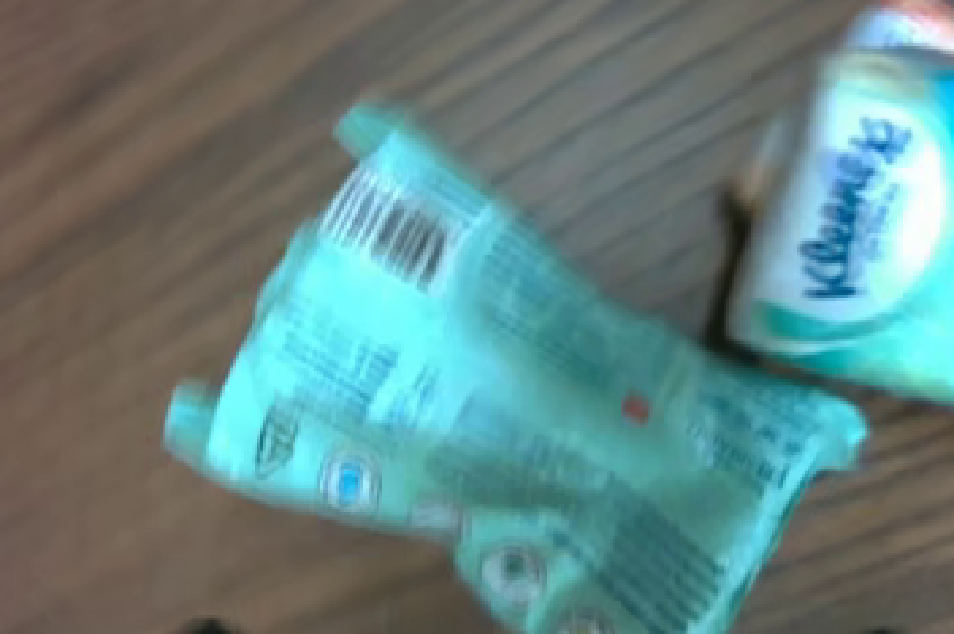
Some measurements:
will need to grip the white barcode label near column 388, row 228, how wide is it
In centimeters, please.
1.4 cm
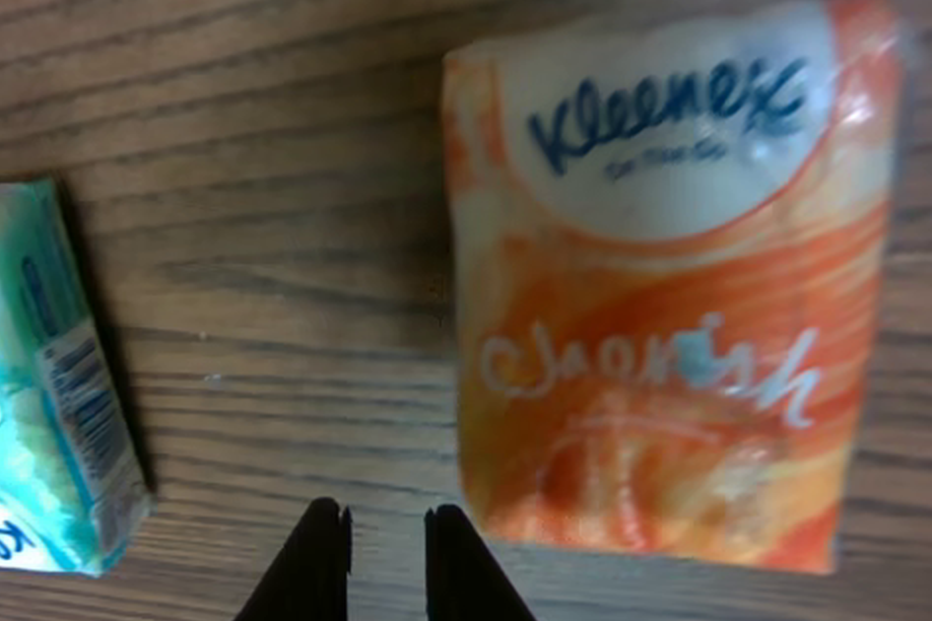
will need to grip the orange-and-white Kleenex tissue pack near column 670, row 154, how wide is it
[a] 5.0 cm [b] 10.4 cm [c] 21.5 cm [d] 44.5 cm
[a]
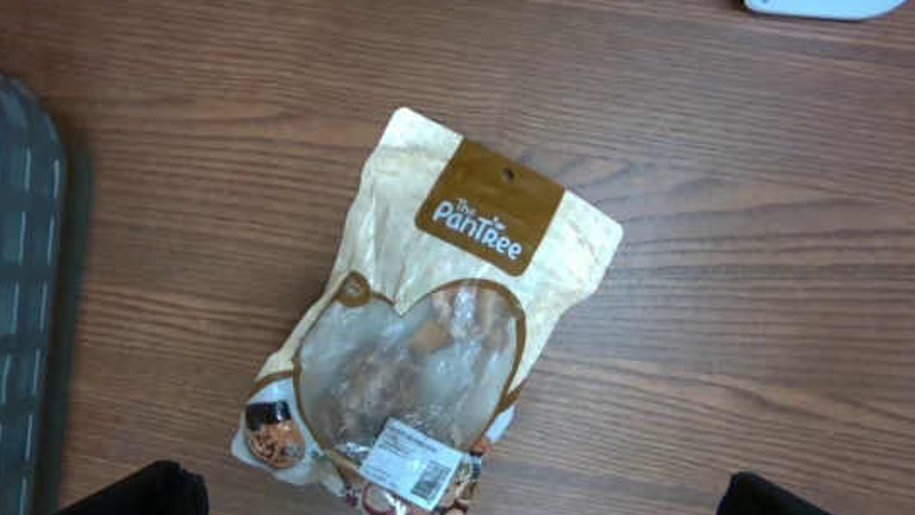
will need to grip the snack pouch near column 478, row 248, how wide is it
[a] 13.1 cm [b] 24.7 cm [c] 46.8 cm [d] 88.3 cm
[a]
